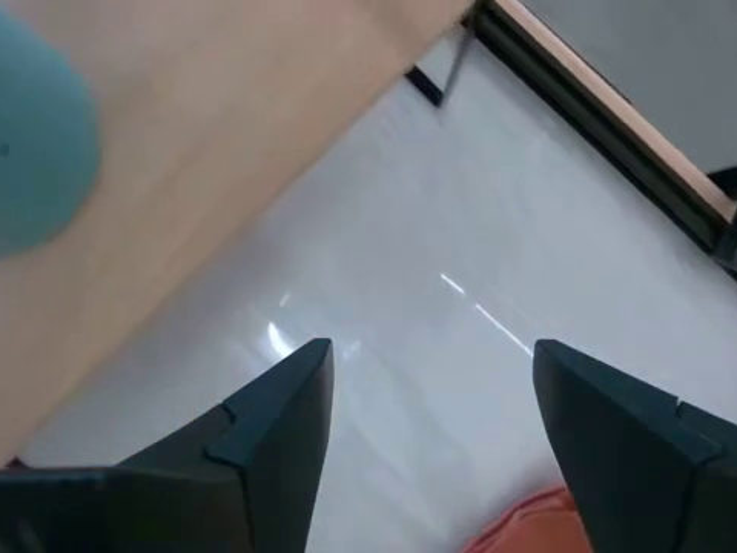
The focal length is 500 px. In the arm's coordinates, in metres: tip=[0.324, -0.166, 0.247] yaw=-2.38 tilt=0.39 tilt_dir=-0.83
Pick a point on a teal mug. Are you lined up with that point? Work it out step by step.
Teal mug: at (5, 125)
Spot straight below the gripper: (413, 315)
Gap right in the image ~ -0.134 m
Gap up in the image ~ 0.067 m
Image right, in the arm's axes = (cos(yaw), sin(yaw)) = (cos(-2.38), sin(-2.38)) = (-0.724, -0.690)
Image up, in the arm's axes = (-sin(yaw), cos(yaw)) = (0.690, -0.724)
Move = gap right * image right + gap up * image up = -0.134 * (-0.724, -0.690) + 0.067 * (0.690, -0.724) = (0.143, 0.044) m
Target = tip + move = (0.324, -0.166) + (0.143, 0.044) = (0.467, -0.122) m
Length of the move = sqrt(0.143**2 + 0.044**2) = 0.150 m
Lined up (within 0.02 m)? 0.150 >= 0.02, so no
